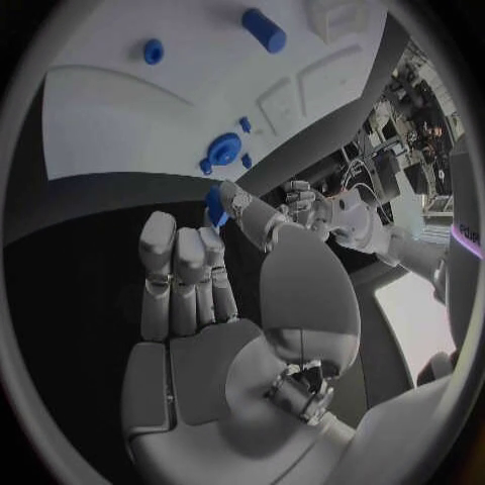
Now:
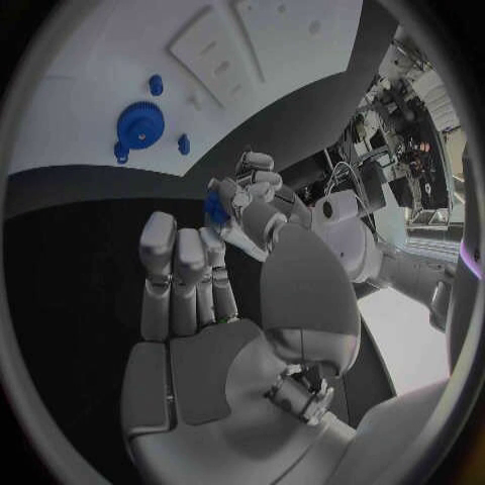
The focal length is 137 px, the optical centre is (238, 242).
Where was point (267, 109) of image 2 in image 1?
[302, 131]
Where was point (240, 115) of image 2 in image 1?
[285, 138]
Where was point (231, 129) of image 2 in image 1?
[277, 147]
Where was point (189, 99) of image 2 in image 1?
[259, 131]
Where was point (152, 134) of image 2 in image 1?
[233, 155]
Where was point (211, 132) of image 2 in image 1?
[264, 150]
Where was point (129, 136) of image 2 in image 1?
[219, 157]
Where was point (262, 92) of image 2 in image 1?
[302, 122]
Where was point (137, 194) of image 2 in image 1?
[196, 198]
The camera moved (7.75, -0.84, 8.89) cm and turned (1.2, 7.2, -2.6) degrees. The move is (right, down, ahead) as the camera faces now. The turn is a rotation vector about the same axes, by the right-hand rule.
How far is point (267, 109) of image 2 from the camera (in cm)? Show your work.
Same point in image 1: (302, 131)
Lens distortion: too large to triangulate
Estimated depth: about 20.4 cm
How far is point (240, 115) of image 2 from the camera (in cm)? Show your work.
Same point in image 1: (285, 138)
Lens distortion: too large to triangulate
Estimated depth: about 19.6 cm
